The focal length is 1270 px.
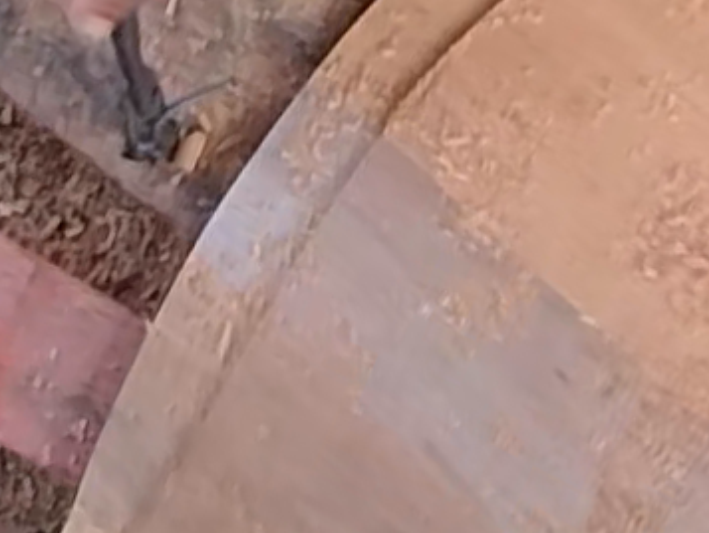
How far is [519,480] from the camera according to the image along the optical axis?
1.761ft

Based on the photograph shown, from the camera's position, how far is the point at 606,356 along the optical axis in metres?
0.555

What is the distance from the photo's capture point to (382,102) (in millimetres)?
574

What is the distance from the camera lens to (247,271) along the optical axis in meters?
0.557

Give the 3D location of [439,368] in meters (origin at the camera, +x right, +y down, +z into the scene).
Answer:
(0.035, 0.043, 0.543)

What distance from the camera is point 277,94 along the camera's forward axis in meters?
0.587

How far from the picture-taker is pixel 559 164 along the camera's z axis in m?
0.572

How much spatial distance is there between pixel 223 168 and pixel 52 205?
16.3 centimetres

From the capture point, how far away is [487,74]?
22.68 inches

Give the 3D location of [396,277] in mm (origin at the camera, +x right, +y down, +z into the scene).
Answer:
(17, 4, 549)

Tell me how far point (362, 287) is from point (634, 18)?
18.0 centimetres

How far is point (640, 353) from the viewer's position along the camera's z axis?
21.95 inches

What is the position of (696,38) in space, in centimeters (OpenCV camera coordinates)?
(15.3, -10.4, 59.5)

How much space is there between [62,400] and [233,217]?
0.111 meters

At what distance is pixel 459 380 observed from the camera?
1.780ft

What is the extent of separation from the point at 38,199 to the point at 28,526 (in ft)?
0.591
